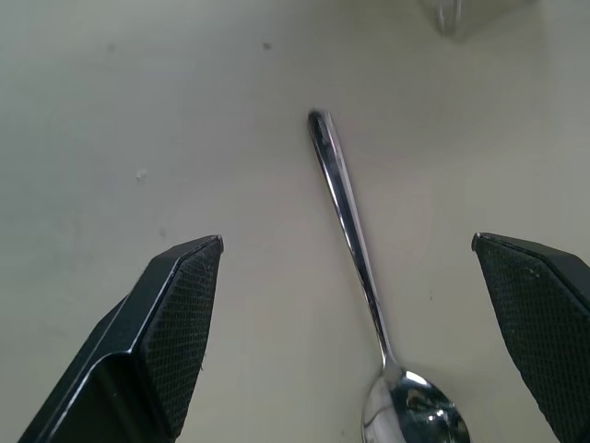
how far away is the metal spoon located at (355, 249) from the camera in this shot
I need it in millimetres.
163
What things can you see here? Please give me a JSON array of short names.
["metal spoon", "left black gripper finger", "right black gripper finger", "pale surface", "partly visible shiny object"]
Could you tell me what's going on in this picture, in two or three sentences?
A shiny metal spoon lies on a plain, pale surface with a few small specks on it. Two black gripper fingers with textured pads reach in from the lower left and the right, on either side of the spoon. Part of another shiny object is cut off at the top edge.
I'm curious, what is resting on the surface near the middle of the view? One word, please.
Spoon
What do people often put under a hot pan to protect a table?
A trivet
